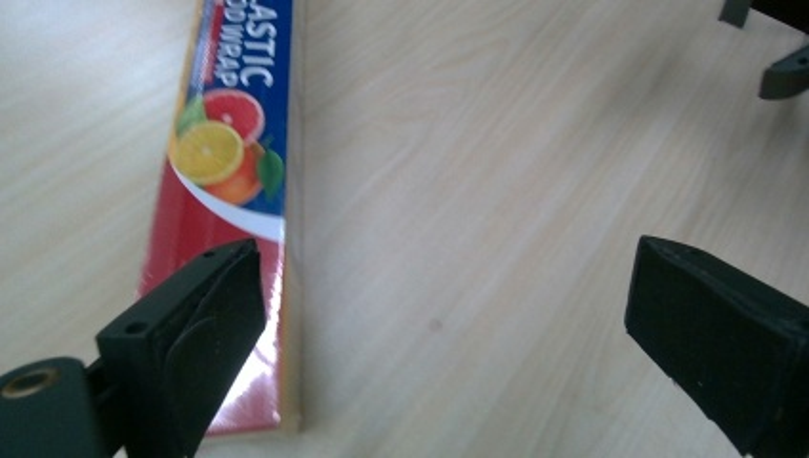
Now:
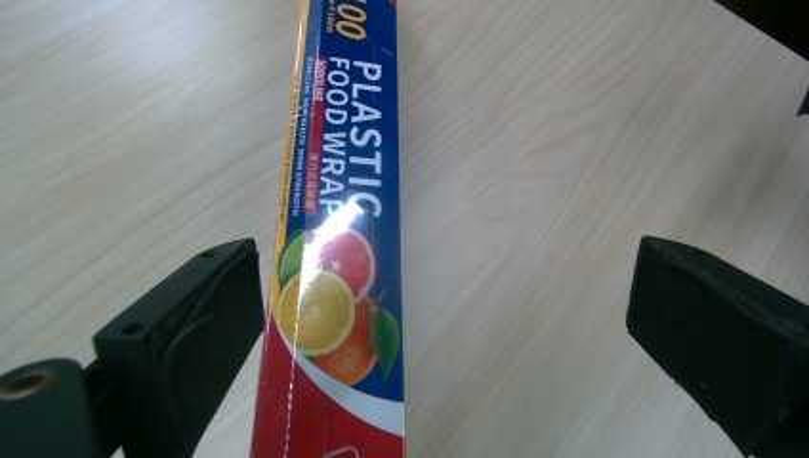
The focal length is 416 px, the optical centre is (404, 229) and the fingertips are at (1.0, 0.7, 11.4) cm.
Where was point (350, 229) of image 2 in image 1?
[242, 92]
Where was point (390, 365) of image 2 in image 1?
[272, 191]
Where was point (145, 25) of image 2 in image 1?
out of view
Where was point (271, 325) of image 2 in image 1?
[167, 166]
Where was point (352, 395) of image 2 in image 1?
[236, 212]
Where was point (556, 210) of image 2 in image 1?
[461, 110]
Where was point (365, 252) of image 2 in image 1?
[254, 109]
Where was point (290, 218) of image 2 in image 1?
[190, 89]
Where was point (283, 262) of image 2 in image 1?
[181, 119]
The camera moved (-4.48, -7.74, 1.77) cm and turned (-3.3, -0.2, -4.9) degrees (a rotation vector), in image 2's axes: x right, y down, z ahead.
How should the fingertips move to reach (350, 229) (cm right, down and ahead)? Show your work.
Match in image 1: (242, 92)
Lens distortion: small
Corrected for the turn = (242, 92) rotated by (3.3, 0.2, 4.9) degrees = (254, 51)
Parallax in y = 51 - 229 = -178 px
Pixels from centre = 51 - 229 = -178 px
Depth = (focal length * move down - pixels from centre * move ahead) / parallax = (416 * (-7.74) - (-178) * 1.77) / (-178) = (-3219.84 - (-315.06)) / (-178) = -2904.78 / (-178) = 16.3 cm
Right of the camera = (x - centre x) * depth / focal length = (350 - 404) * 16.3 / 416 = -2.1 cm
Down from the camera = (y - centre y) * depth / focal length = (229 - 229) * 16.3 / 416 = 0.0 cm
Offset = (right, down, depth) - fingertips = (-2.1, 0.0, 16.3) - (1.0, 0.7, 11.4) = (-3.1, -0.7, 4.9) cm
Between the fingers? no
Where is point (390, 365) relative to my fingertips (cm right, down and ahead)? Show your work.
Match in image 1: (272, 191)
Lens distortion: small
Corrected for the turn = (272, 191) rotated by (3.3, 0.2, 4.9) degrees = (277, 156)
Parallax in y = 156 - 365 = -209 px
Pixels from centre = 156 - 229 = -73 px
Depth = (focal length * move down - pixels from centre * move ahead) / parallax = (416 * (-7.74) - (-73) * 1.77) / (-209) = (-3219.84 - (-129.21)) / (-209) = -3090.63 / (-209) = 14.8 cm
Right of the camera = (x - centre x) * depth / focal length = (390 - 404) * 14.8 / 416 = -0.5 cm
Down from the camera = (y - centre y) * depth / focal length = (365 - 229) * 14.8 / 416 = 4.8 cm
Offset = (right, down, depth) - fingertips = (-0.5, 4.8, 14.8) - (1.0, 0.7, 11.4) = (-1.5, 4.1, 3.4) cm
Between the fingers? no
